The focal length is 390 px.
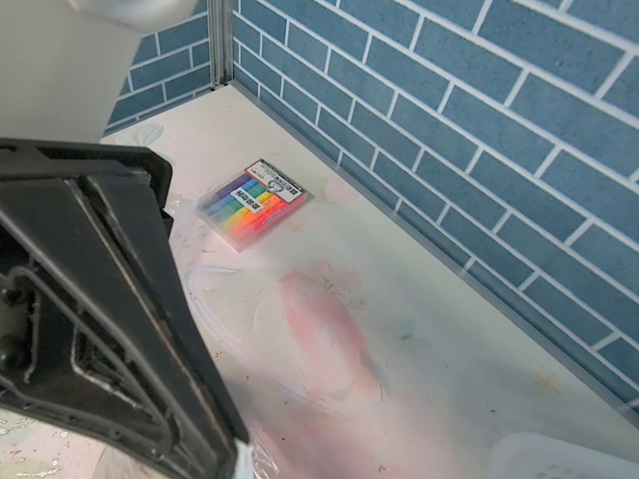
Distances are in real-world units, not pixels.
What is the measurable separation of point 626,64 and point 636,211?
4.79 inches

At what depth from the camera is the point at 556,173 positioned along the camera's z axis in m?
0.46

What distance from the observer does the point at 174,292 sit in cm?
9.1

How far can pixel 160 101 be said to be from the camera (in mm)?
730

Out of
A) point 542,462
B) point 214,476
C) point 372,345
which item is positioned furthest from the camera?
point 372,345

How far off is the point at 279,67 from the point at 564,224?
452 millimetres

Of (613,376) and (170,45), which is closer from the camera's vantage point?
(613,376)

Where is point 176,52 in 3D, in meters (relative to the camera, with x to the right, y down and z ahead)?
(-0.263, -0.314, 0.703)

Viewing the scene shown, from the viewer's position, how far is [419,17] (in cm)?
48.2

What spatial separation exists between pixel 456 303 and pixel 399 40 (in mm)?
301

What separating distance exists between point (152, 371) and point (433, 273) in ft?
1.68

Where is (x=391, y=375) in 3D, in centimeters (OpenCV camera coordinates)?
(7.7, 14.5, 45.5)

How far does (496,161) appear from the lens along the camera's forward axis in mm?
495

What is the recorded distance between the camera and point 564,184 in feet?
1.51

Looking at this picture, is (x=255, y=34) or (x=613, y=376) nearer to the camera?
(x=613, y=376)

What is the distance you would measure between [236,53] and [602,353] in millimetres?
679

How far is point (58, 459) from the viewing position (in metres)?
0.32

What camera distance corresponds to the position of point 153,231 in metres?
0.10

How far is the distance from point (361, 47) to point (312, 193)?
185mm

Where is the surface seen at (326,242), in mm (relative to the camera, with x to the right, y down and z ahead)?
(4, 6, 560)

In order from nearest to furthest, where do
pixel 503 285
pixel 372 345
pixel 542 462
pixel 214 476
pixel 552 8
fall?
pixel 214 476, pixel 542 462, pixel 552 8, pixel 372 345, pixel 503 285

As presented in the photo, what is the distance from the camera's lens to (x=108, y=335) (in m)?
0.09

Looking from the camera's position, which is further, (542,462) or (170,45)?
(170,45)
